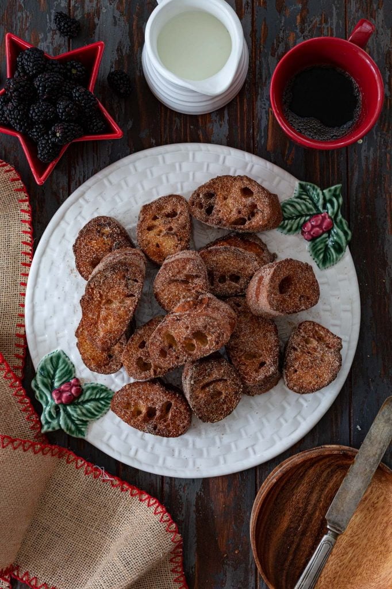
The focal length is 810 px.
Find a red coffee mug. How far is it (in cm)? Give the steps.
Location: (341, 60)
Edge pixels: (285, 131), (373, 25)
Span in pixels = √((373 − 285)² + (131 − 25)²) = 138 px
Actual span ≈ 11.5 cm
Depth = focal length × actual span / span in pixels = 810 × 11.5 / 138 = 67.5 cm
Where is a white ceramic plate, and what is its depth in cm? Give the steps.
Location: (66, 291)
Edge pixels: (99, 173), (273, 456)
Span in pixels = √((273 − 99)² + (456 − 173)²) = 332 px
Actual span ≈ 29.8 cm
Depth = focal length × actual span / span in pixels = 810 × 29.8 / 332 = 72.7 cm
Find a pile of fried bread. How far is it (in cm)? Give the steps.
Location: (198, 308)
Edge pixels: (78, 270), (339, 352)
Span in pixels = √((339 − 78)² + (352 − 270)²) = 274 px
Actual span ≈ 23.4 cm
Depth = focal length × actual span / span in pixels = 810 × 23.4 / 274 = 69.2 cm
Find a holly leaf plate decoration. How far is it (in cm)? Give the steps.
Location: (68, 396)
Edge pixels: (41, 360), (88, 423)
Span in pixels = √((88 − 41)² + (423 − 360)²) = 79 px
Actual span ≈ 7.0 cm
Depth = focal length × actual span / span in pixels = 810 × 7.0 / 79 = 71.8 cm
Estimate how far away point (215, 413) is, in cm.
69.0
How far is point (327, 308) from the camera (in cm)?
72.7
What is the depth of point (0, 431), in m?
0.721
